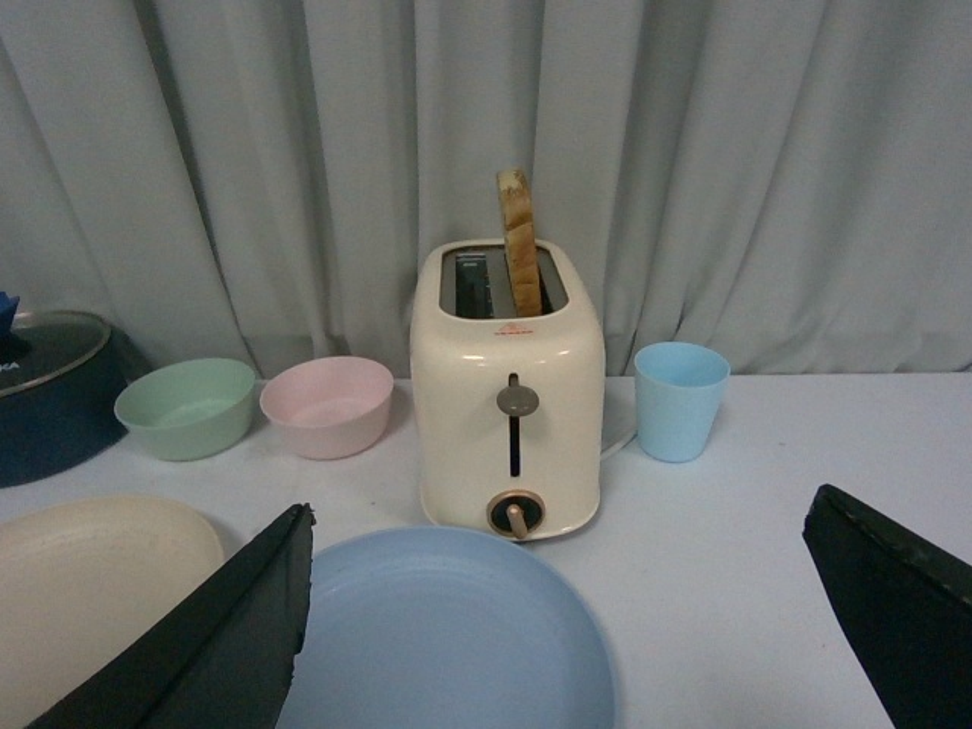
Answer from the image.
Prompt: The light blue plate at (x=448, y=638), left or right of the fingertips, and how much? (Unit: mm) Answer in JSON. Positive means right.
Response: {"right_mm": -32}

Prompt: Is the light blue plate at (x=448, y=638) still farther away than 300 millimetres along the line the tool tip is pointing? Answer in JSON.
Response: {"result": false}

